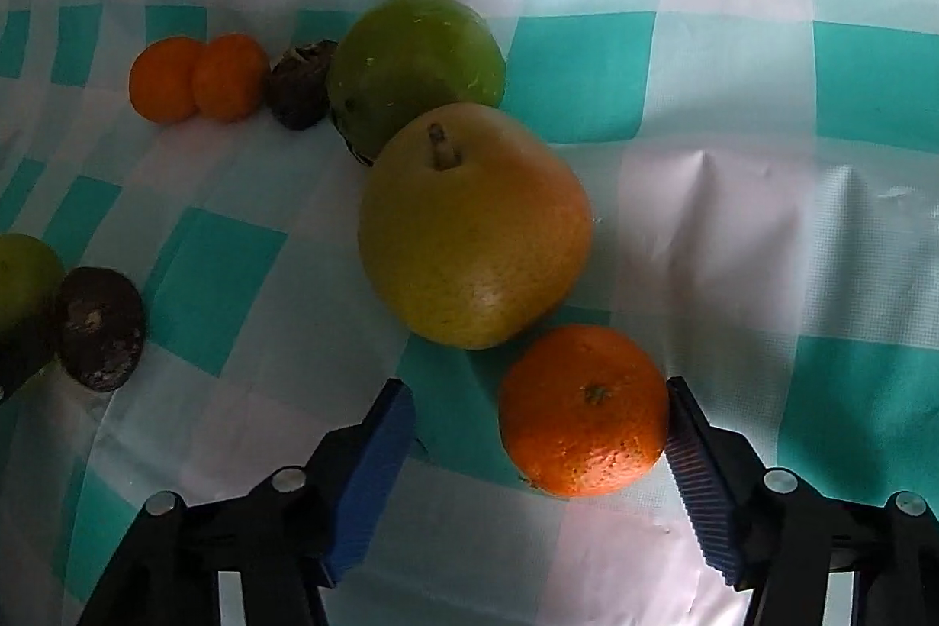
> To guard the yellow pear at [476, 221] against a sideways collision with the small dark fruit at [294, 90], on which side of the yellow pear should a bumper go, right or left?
Left.
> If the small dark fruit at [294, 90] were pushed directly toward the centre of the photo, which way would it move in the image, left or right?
Right.
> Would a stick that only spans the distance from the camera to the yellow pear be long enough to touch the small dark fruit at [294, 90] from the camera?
No.
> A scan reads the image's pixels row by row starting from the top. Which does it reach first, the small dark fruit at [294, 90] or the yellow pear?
The small dark fruit.
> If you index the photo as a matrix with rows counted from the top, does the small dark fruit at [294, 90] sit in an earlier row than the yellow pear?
Yes.
